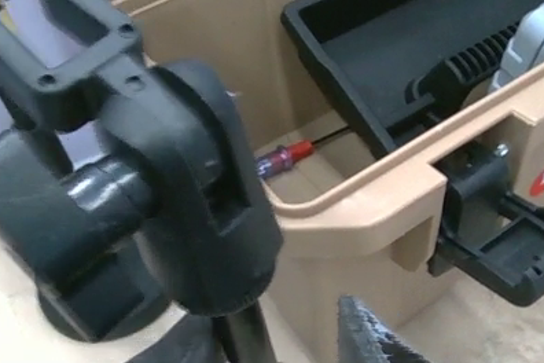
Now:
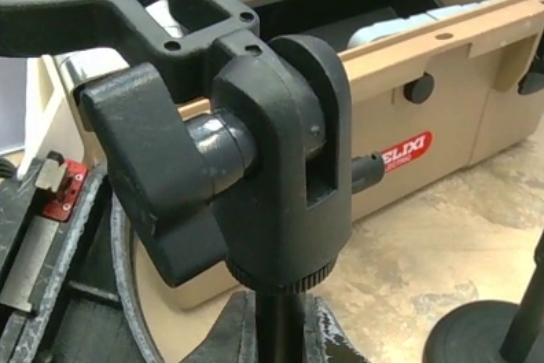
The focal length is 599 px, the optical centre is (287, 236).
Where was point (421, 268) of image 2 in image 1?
out of view
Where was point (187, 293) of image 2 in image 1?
[336, 354]
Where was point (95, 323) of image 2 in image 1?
out of view
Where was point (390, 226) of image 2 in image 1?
out of view
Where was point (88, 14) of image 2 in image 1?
moved
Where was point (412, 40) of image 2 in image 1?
out of view
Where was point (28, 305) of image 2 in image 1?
out of view
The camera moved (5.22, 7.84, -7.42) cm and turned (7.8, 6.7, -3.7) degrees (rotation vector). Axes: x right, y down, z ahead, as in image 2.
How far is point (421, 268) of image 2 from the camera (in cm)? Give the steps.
Same point in image 1: out of view, so can't triangulate
Depth by eye ≈ 47.7 cm
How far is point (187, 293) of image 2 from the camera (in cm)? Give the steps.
Same point in image 1: (336, 354)
Lens distortion: small
With the camera's turn undone = (336, 354) rotated by (-7.8, -6.7, 3.7) degrees = (256, 442)
Shift in y = 442 - 293 = 149 px
Pixels from centre = 442 - 236 = 206 px
Depth = (focal length · move down - pixels from centre · move ahead) / shift = (599 · 7.84 - 206 · (-7.42)) / 149 = (4696.16 - (-1528.52)) / 149 = 6224.68 / 149 = 41.8 cm
